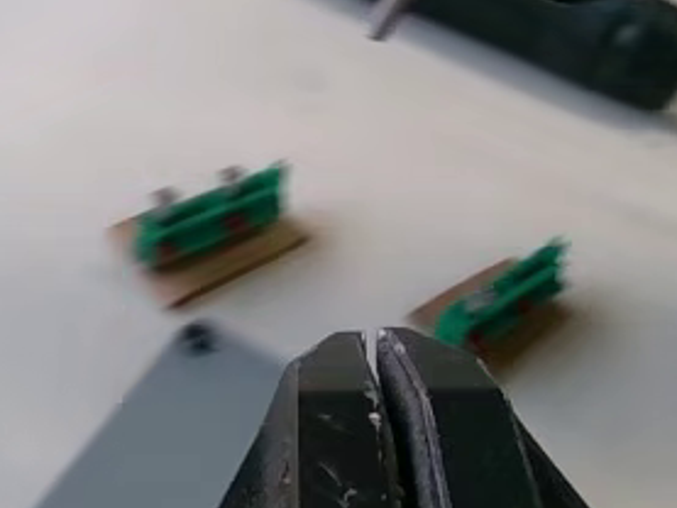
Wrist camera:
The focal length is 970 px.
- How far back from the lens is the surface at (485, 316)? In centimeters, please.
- The range from the camera to the surface at (485, 316) is 25.7 centimeters.
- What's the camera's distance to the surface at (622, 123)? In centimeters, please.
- Looking through the camera, the surface at (622, 123) is about 36.4 centimeters away.
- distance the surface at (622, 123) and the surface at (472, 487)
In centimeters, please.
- The segment joining the surface at (622, 123) and the surface at (472, 487) has a length of 31.8 centimeters.
